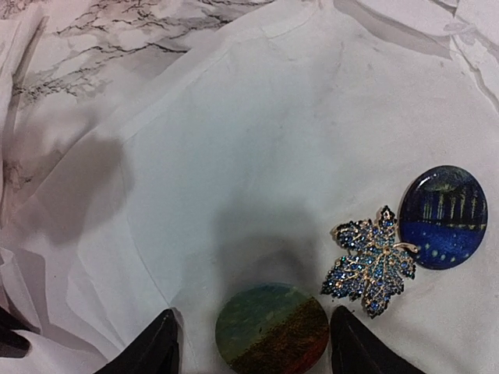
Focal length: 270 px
(1) Is the sparkly blue flower-shaped brooch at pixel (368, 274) in the direction the gripper goes when it moves left in the camera image?
Solution: no
(2) Which is safer from a crop that removes the bottom part of the photo, the sparkly blue flower-shaped brooch or the dark blue round badge?
Solution: the dark blue round badge
(3) Suppose the image is mirrored so that its top and bottom trade places. Is the dark blue round badge then on the left or right side?
Solution: right
(4) To move the sparkly blue flower-shaped brooch toward the middle of the image, do I slide it left or right?
Solution: left
